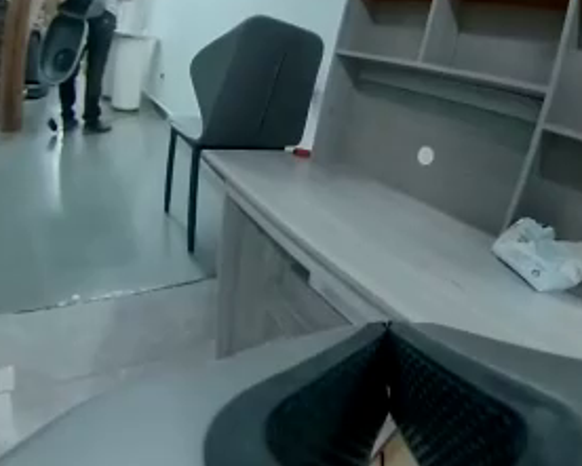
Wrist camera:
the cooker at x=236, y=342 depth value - Cooker not visible
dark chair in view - Y
